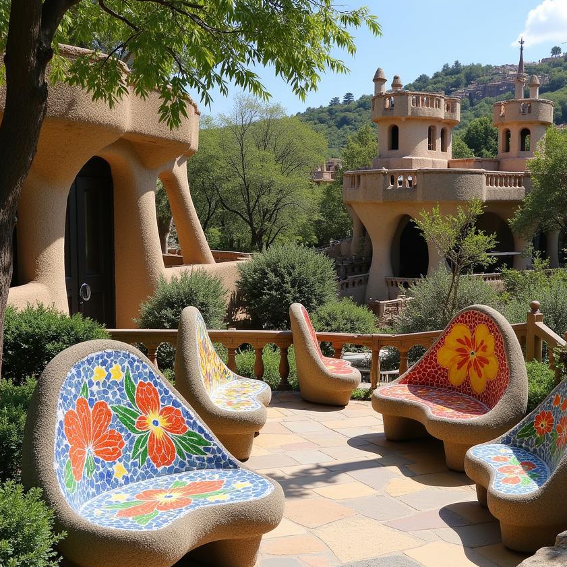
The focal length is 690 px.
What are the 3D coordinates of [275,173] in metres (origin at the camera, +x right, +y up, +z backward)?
(-0.41, 5.65, -35.59)

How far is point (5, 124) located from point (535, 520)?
15.7 feet

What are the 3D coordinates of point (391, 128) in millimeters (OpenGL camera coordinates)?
(5375, 7726, -34305)

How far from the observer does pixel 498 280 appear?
2729 cm

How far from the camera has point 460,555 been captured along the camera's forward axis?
4.47 m

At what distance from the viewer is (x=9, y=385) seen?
5.86 meters

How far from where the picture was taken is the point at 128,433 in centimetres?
452

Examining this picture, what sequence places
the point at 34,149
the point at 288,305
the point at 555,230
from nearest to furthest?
the point at 34,149
the point at 288,305
the point at 555,230

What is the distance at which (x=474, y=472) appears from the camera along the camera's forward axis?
5.01 m

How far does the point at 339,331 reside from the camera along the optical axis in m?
15.4

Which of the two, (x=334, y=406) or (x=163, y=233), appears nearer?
(x=334, y=406)

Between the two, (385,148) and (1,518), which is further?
(385,148)

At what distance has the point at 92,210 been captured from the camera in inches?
552

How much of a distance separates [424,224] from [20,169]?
1374 cm

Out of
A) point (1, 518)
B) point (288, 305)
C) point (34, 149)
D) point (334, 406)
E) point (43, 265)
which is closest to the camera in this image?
point (1, 518)

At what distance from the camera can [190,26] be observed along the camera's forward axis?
23.7ft

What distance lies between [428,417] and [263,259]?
1028 cm

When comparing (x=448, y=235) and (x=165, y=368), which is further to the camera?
(x=448, y=235)

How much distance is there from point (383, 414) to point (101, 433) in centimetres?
338

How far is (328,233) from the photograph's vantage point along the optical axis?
1778 inches

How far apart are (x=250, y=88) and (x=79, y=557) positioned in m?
4.88

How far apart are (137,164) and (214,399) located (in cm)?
877

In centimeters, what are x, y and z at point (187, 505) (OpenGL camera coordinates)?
(-55, -128, -399)
